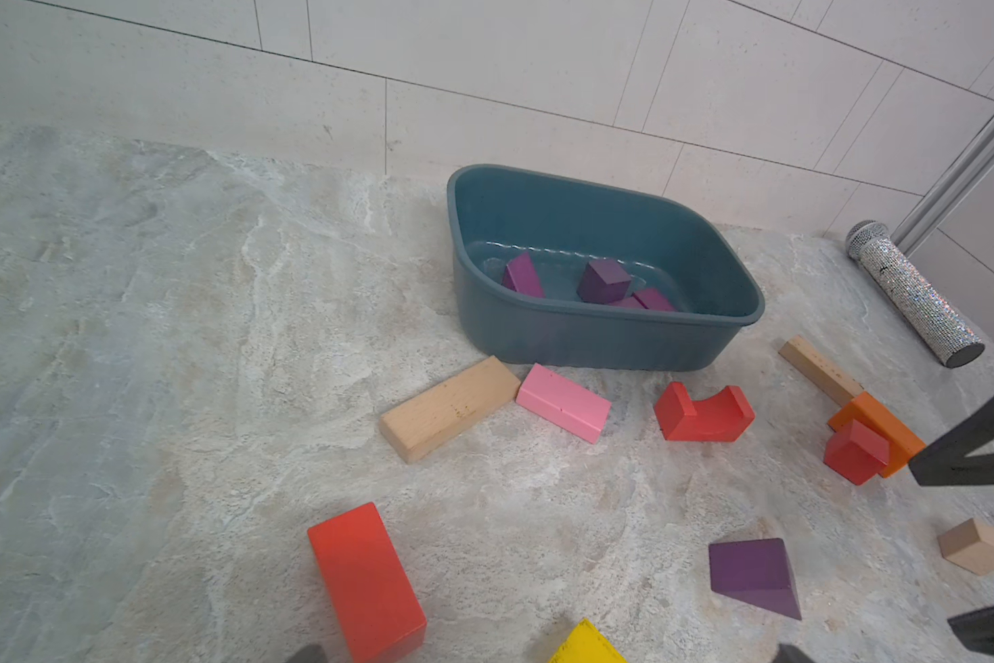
If the red bar at (365, 585) gets picked up only if it is not closer to the camera than the red cube at (856, 450), does the red bar at (365, 585) get picked up?
=> no
Using a camera frame where z increases straight out from the lens, is the z value of the red cube at (856, 450) larger than that of the red bar at (365, 585)?
=> yes
Is the red cube at (856, 450) closer to the image's left edge than to its right edge?
=> no
To put a marker next to the red bar at (365, 585) on the side farthest from the red cube at (856, 450), should it go on the left or right of the red bar at (365, 585) in the photo?
=> left
To crop the red bar at (365, 585) out of this picture while leaving the purple wedge at (754, 575) in, which edge, right or left, should the crop come from?
=> left
